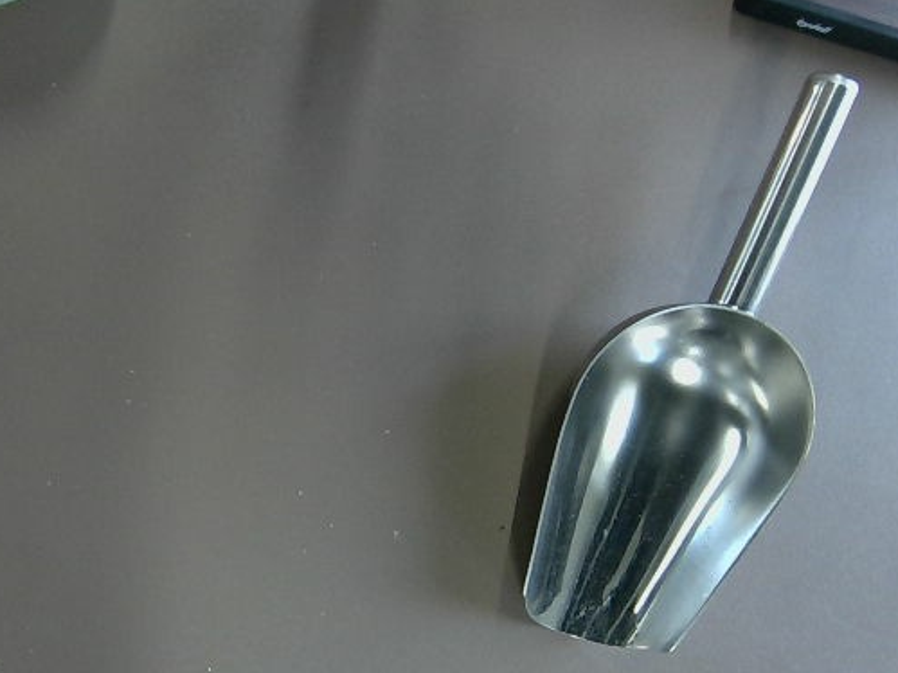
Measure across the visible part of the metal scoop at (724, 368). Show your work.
True size: about 8.0 cm
Edges: (640, 316), (812, 424)
Size in the image = sqrt((812 - 640)^2 + (424 - 316)^2) = 203 px
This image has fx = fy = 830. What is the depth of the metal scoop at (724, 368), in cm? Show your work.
Depth = focal length * true size / size in the image = 830 * 8.0 / 203 = 32.7 cm
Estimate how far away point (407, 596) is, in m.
0.347
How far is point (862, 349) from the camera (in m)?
0.373
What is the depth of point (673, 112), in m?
0.359
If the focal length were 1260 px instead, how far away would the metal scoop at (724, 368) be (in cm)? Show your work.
Depth = focal length * true size / size in the image = 1260 * 8.0 / 203 = 49.7 cm
